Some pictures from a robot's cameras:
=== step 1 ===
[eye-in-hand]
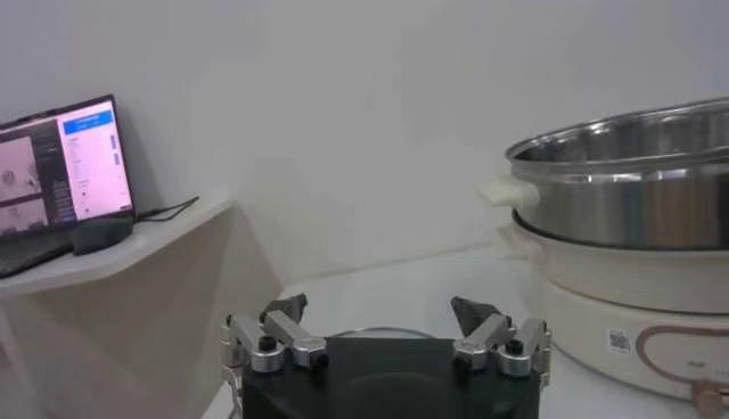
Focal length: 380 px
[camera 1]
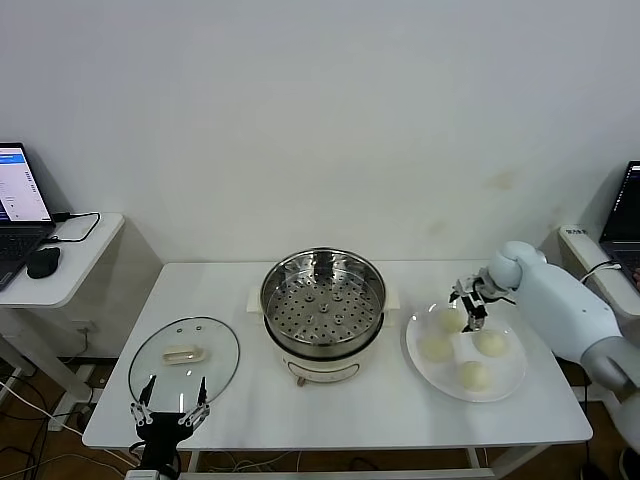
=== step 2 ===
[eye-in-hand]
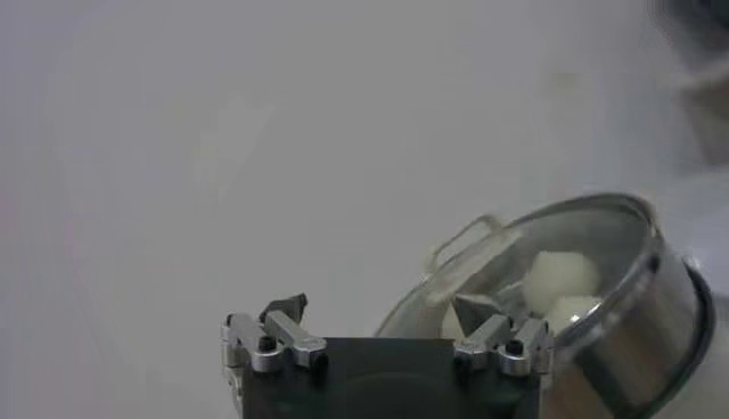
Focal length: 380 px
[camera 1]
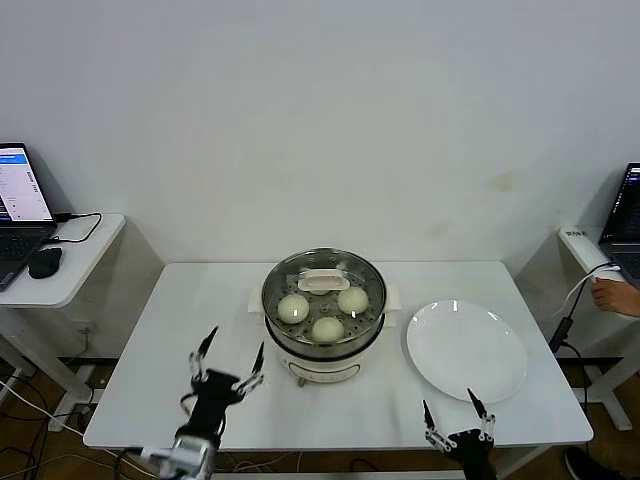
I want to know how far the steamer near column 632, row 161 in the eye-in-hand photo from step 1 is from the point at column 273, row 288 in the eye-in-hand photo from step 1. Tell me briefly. Roughly 70.5 centimetres.
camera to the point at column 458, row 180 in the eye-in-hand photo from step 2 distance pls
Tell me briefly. That's 69.1 centimetres.
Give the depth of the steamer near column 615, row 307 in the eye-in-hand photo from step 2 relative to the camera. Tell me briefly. It's 27.2 centimetres away.
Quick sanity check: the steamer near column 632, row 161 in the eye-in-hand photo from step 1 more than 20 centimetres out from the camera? Yes.
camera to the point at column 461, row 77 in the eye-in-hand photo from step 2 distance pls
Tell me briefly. It's about 69.5 centimetres away.
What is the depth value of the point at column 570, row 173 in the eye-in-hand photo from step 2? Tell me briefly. Maybe 72.1 centimetres.
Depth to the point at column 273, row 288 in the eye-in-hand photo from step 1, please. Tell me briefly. 82.0 centimetres.
